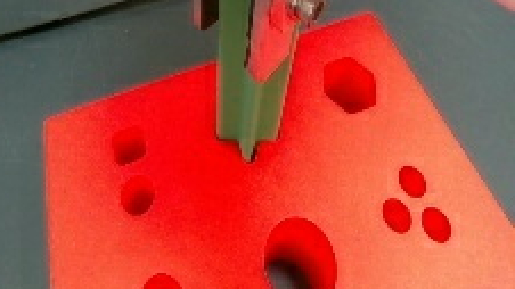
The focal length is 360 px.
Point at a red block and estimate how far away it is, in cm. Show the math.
Position in the image: (406, 256)
Endpoints: (48, 204), (495, 204)
Size in pixels = 495 - 48 = 447 px
True size: about 24.1 cm
Distance = focal length * true size / size in pixels = 360 * 24.1 / 447 = 19.4 cm
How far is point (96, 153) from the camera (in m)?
0.206
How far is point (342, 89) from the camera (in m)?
0.252
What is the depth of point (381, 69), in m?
0.234
